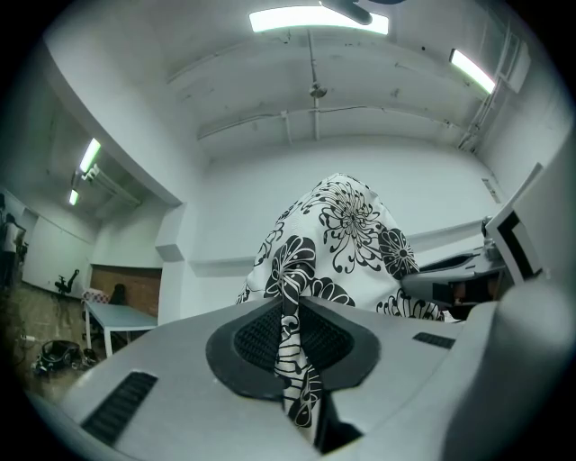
What's the camera depth reading for the spot at [373, 266], in millimeters? Answer in JSON. Answer: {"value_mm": 140}
Can you measure the fabric seen at [290, 343] to the cushion seen at [337, 244], in millimeters? Answer in JSON. Answer: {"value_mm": 97}
For this image, determine the depth of the cushion seen at [337, 244]. In millimeters, please. Answer in JSON. Answer: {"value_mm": 132}
Is it the case that the spot at [355, 245] is closer to the camera than the fabric seen at [290, 343]? Answer in JSON. Answer: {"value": false}
Give me the range from the camera to the spot at [266, 279]. In millimeters, please. Answer in JSON. Answer: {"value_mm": 113}
How far would I have to move to get from the spot at [395, 266] to the spot at [266, 279] in a straight line, in millimeters? Answer in JSON. Answer: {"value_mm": 158}
Along the viewing direction, how far away is the spot at [395, 266], in millimeters? Answer in JSON. Answer: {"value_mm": 145}
